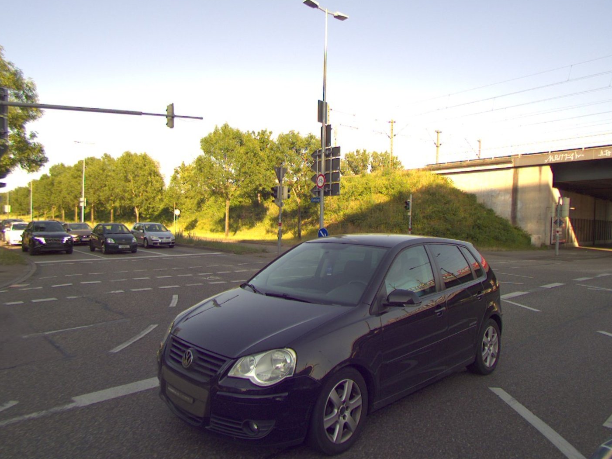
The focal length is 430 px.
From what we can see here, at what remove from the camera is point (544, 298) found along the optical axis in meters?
10.0

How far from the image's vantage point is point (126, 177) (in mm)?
60721

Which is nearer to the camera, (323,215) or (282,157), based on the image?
(282,157)

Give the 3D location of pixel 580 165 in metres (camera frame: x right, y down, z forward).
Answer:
(20.35, -4.63, 34.45)

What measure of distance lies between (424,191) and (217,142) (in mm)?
18352

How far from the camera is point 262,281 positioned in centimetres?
425

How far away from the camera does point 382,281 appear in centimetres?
444

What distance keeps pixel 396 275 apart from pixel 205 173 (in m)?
35.3

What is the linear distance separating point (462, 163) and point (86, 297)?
119 feet

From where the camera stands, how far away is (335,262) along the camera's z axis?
16.4 ft

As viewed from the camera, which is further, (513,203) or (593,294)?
(513,203)

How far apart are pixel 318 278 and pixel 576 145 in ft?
116

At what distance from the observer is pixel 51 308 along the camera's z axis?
299 inches

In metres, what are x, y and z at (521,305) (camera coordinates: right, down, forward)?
(4.20, 1.43, 8.95)

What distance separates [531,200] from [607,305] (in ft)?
92.9

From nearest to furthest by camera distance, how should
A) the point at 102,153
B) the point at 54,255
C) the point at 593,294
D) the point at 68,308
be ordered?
the point at 68,308 → the point at 593,294 → the point at 54,255 → the point at 102,153

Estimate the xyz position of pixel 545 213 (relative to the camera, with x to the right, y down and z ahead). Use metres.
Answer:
(17.88, -1.14, 34.47)

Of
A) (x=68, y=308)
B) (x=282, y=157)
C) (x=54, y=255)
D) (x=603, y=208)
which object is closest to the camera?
(x=68, y=308)

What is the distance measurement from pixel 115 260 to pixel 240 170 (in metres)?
22.6

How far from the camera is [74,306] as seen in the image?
25.4 ft

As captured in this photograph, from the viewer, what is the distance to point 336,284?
5.08m

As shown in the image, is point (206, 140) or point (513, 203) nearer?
point (513, 203)

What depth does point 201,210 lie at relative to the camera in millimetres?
65860
